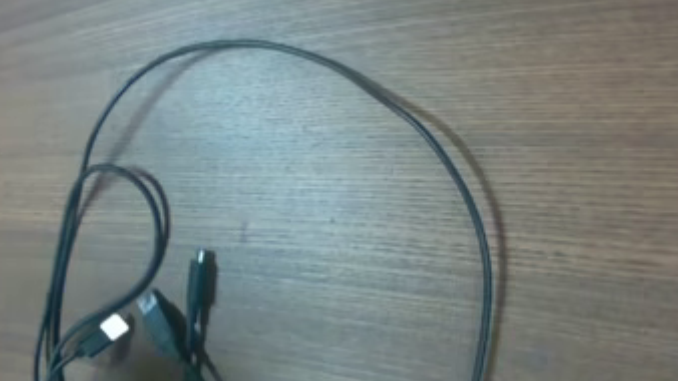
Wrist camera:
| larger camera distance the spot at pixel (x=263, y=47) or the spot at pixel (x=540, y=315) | the spot at pixel (x=263, y=47) |
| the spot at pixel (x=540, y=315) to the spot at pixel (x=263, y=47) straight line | 191 mm |
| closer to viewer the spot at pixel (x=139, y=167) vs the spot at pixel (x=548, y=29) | the spot at pixel (x=548, y=29) |
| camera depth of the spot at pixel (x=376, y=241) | 310 mm |
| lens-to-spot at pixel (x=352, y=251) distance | 315 mm |
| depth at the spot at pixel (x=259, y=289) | 340 mm |
